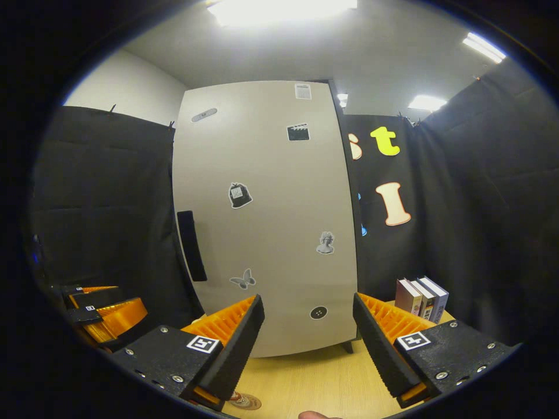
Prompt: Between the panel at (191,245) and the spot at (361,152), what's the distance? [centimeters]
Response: 111.6 centimeters

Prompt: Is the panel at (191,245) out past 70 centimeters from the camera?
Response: no

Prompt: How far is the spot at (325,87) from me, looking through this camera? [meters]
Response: 0.365 meters

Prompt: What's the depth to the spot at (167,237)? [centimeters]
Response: 92.5 centimeters

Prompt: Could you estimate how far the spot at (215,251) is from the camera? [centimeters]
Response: 31.5 centimeters

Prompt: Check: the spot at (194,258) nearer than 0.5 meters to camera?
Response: yes

